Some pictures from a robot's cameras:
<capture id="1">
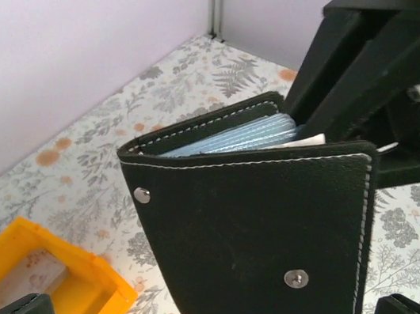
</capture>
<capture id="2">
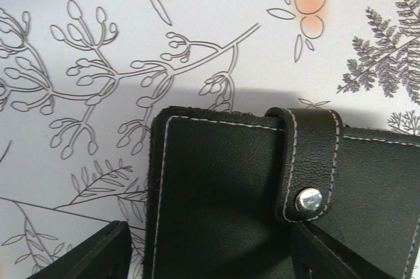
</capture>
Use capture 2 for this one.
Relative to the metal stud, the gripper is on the left.
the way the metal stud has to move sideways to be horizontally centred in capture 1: right.
